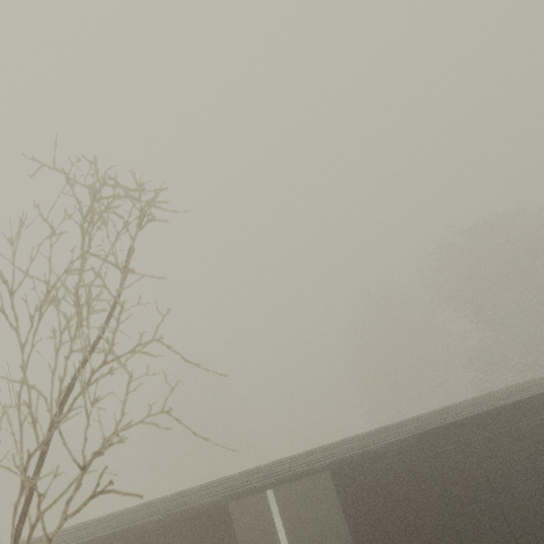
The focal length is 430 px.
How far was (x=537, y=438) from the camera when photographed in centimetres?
1245

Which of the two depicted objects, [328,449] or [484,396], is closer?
[328,449]

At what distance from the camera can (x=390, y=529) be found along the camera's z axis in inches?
438

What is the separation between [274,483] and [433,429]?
4543 millimetres

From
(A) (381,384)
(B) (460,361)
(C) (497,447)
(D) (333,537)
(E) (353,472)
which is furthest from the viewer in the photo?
(A) (381,384)

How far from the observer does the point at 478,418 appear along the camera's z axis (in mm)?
12396

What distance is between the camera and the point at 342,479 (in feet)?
37.4

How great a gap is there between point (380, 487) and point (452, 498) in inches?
73.2

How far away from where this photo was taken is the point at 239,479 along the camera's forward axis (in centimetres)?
1189

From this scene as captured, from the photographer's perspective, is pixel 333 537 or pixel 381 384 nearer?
pixel 333 537

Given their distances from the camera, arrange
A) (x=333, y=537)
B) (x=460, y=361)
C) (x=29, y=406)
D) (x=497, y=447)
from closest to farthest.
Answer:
(x=29, y=406) < (x=497, y=447) < (x=333, y=537) < (x=460, y=361)

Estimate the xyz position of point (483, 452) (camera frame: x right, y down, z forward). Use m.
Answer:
(5.55, 4.86, 12.13)

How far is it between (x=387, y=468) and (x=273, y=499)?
33.2 meters

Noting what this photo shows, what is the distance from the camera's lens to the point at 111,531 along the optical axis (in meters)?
10.3

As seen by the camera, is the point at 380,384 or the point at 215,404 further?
the point at 215,404

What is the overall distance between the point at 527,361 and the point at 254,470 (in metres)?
30.2

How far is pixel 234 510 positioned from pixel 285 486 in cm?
184

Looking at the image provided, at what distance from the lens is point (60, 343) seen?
614cm
